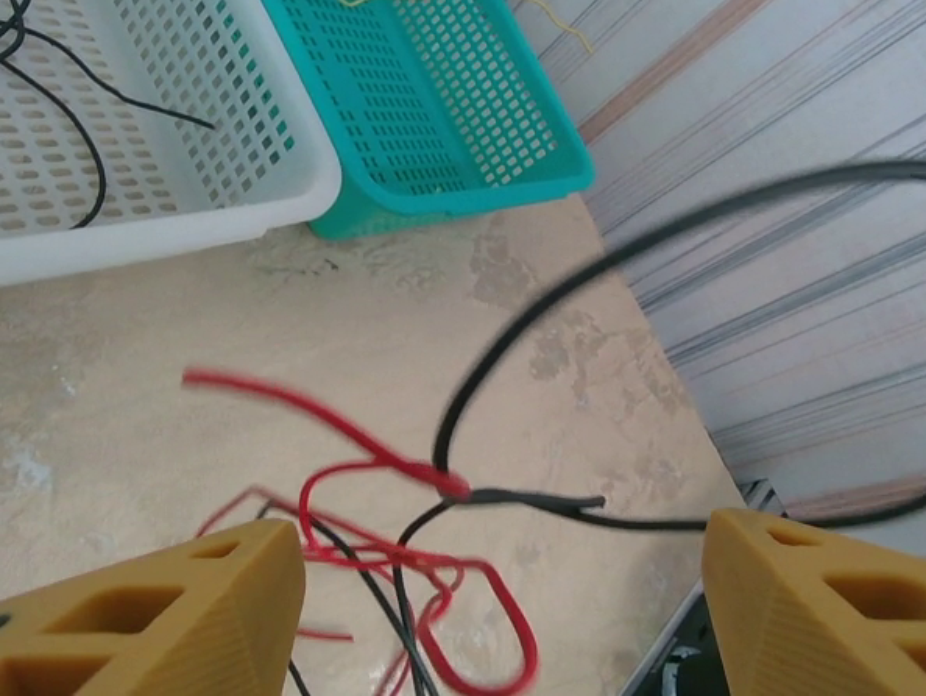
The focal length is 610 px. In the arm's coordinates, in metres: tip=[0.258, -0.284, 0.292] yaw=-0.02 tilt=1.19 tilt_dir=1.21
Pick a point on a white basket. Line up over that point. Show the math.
White basket: at (167, 21)
Where the gripper would land: (101, 664)
Error right in the picture ~ -0.093 m (measured parallel to the ground, though from here the point appears right of the landing spot)
Error up in the picture ~ 0.335 m
Picture right, in the arm's axes = (cos(yaw), sin(yaw)) = (cos(-0.02), sin(-0.02)) = (1.000, -0.020)
Picture up, in the arm's axes = (-sin(yaw), cos(yaw)) = (0.020, 1.000)
Move = error right * picture right + error up * picture up = -0.093 * (1.000, -0.020) + 0.335 * (0.020, 1.000) = (-0.086, 0.337) m
Goal = tip + move = (0.258, -0.284) + (-0.086, 0.337) = (0.172, 0.053) m
Distance to move = sqrt((-0.086)**2 + 0.337**2) = 0.348 m
Lined up to begin with (within 0.02 m)? 0.348 >= 0.02, so no
